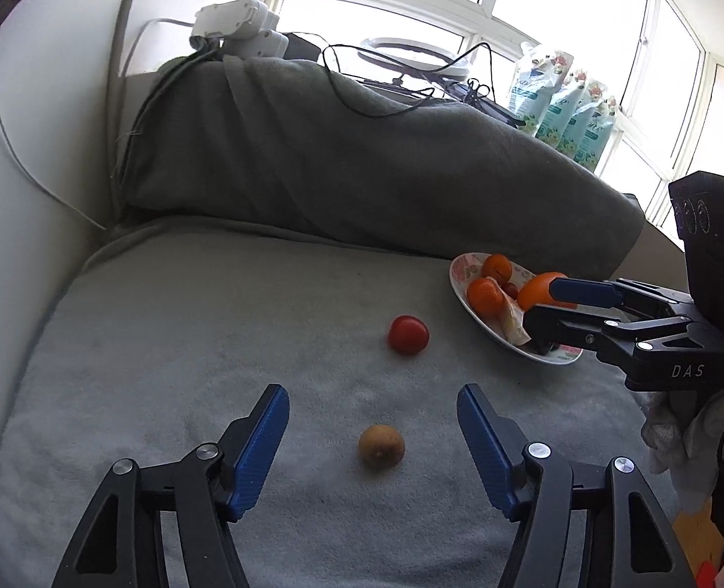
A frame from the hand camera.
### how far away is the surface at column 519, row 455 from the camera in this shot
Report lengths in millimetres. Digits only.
68

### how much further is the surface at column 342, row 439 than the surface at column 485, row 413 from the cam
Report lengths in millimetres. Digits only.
92

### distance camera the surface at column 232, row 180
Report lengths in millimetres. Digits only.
300

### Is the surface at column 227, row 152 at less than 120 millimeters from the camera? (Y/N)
N

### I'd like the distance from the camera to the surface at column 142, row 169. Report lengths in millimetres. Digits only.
249

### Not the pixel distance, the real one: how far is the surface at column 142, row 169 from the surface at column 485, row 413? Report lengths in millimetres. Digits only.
358

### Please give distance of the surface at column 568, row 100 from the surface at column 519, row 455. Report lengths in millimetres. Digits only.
657

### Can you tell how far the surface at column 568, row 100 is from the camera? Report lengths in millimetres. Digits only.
419

